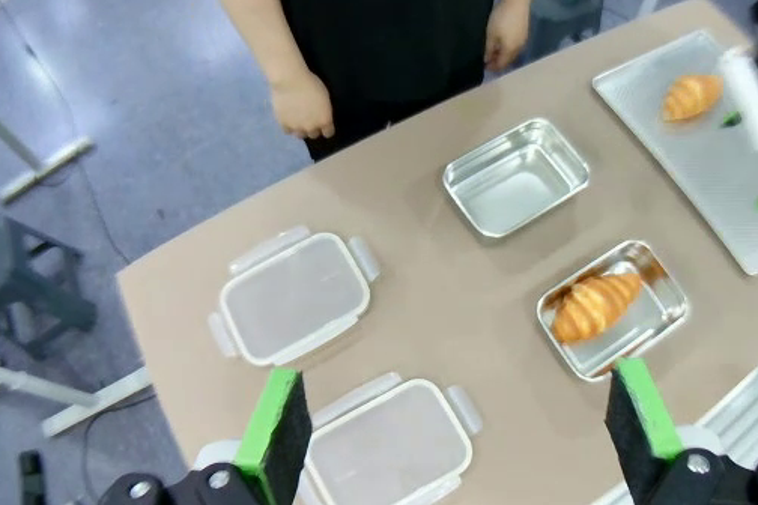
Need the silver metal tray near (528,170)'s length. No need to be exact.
about 18 cm

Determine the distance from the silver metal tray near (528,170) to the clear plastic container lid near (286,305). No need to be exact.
about 39 cm

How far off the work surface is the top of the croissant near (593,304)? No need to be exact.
about 5 cm

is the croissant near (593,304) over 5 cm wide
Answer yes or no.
yes

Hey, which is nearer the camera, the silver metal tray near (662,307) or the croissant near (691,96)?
the silver metal tray

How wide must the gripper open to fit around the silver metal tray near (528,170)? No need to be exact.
about 13 cm

